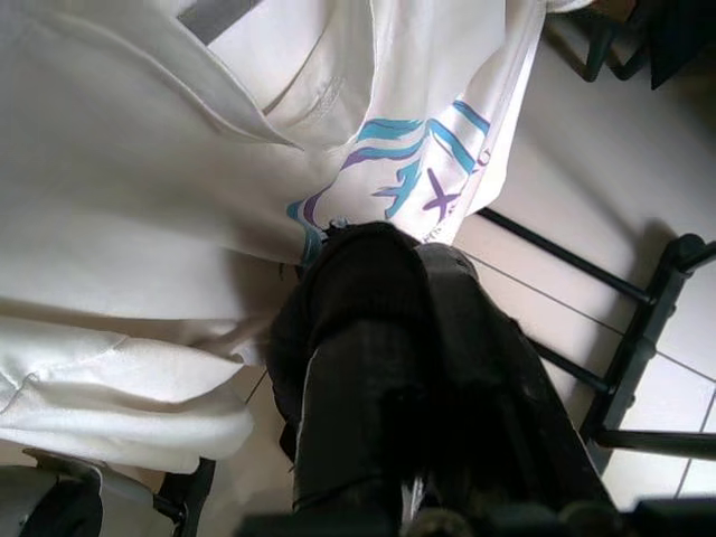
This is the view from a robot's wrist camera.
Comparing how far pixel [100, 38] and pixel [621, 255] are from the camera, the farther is pixel [621, 255].
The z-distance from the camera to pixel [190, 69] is 12.6 centimetres.
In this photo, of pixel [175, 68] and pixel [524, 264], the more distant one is pixel [524, 264].
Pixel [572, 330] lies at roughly 71.9 centimetres from the camera.
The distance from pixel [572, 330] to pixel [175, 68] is 73.0 centimetres.
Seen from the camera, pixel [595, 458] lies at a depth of 67.4 centimetres.
